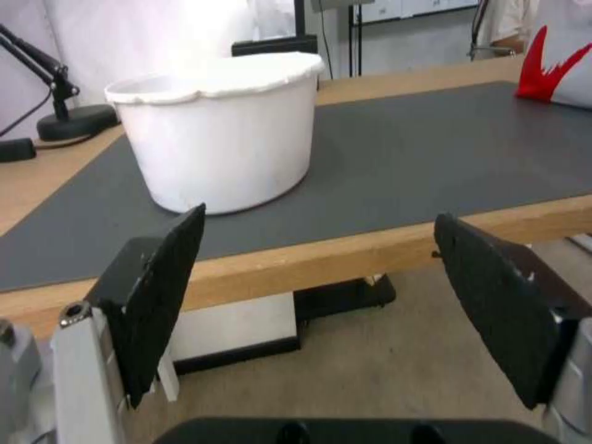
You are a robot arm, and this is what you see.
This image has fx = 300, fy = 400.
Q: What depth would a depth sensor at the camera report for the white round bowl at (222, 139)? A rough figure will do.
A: 27 centimetres
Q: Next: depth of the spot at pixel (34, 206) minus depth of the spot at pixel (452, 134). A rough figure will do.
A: -7 centimetres
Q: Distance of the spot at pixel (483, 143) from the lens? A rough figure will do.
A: 39 centimetres
